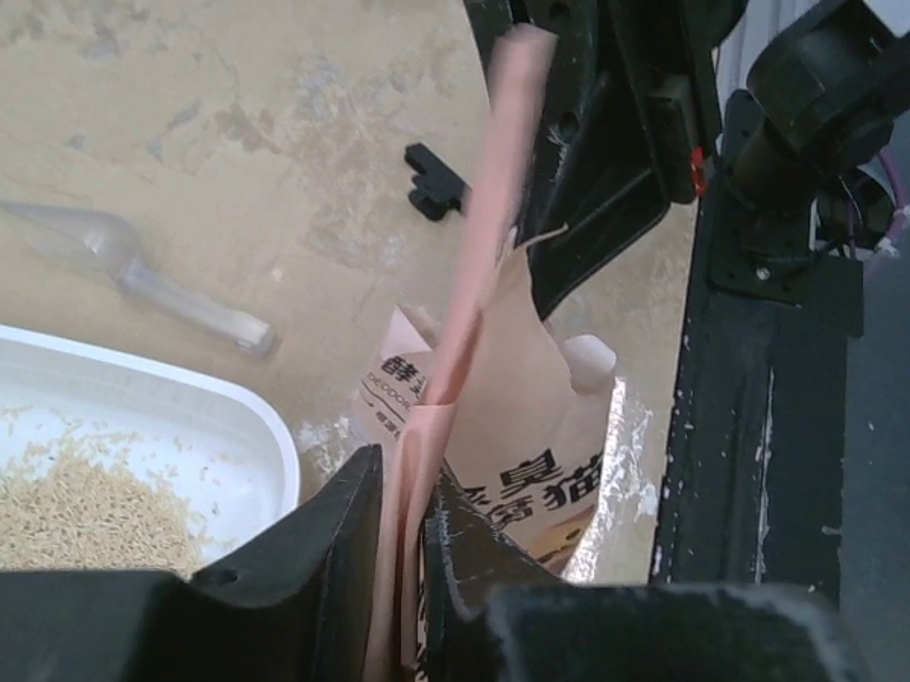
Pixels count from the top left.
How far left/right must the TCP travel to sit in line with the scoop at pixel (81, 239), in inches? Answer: Left 10.5 inches
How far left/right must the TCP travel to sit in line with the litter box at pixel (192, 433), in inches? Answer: Left 6.1 inches
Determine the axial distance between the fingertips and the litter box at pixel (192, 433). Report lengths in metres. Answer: 0.155 metres
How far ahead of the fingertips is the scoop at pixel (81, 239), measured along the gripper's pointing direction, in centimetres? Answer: 30.4 centimetres
